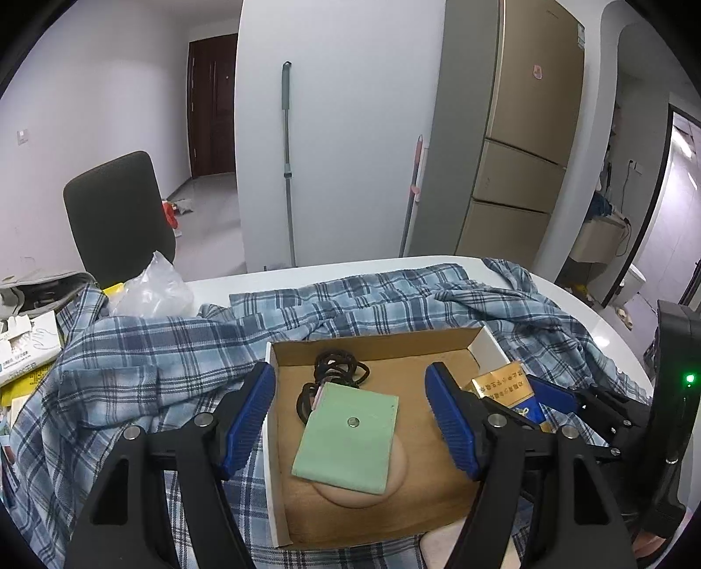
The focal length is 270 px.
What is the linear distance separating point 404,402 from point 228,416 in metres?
0.209

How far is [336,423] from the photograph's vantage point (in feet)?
0.662

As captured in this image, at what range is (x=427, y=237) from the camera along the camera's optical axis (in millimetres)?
1334

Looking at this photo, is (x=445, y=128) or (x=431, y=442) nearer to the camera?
(x=431, y=442)

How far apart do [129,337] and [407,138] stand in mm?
1349

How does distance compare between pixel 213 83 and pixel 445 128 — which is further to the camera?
pixel 213 83

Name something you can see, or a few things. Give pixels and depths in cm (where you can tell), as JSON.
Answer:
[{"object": "green soft pouch", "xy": [348, 442], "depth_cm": 18.8}, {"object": "blue plaid shirt", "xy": [145, 350], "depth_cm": 19.9}, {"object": "clear plastic bag", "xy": [154, 289]}, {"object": "white round table", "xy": [609, 337]}, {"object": "dark chair", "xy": [118, 215]}, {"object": "open cardboard box", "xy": [377, 346], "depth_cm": 27.1}]

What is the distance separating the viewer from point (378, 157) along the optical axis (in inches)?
47.00

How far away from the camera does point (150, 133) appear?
1.826 m

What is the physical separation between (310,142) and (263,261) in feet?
2.286

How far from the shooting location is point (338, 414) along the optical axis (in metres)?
0.209

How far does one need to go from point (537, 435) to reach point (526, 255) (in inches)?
54.30

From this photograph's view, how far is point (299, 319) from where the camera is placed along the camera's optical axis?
1.050 feet

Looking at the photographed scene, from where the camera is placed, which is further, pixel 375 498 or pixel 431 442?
pixel 431 442

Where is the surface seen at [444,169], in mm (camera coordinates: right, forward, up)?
(429, 1081, 575)

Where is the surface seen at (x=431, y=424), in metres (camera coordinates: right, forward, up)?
(0.078, 0.229, -0.124)

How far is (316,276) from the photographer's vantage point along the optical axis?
0.402 metres

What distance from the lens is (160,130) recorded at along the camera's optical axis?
2010mm
